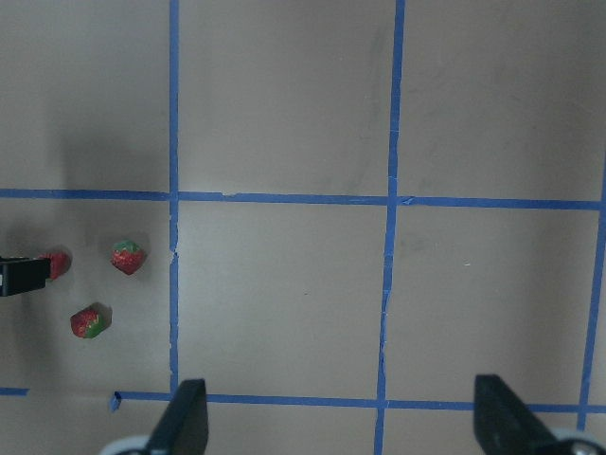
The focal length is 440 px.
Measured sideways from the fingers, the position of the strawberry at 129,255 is 0.203 meters left.
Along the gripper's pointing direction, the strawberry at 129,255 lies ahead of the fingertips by 0.309 meters.
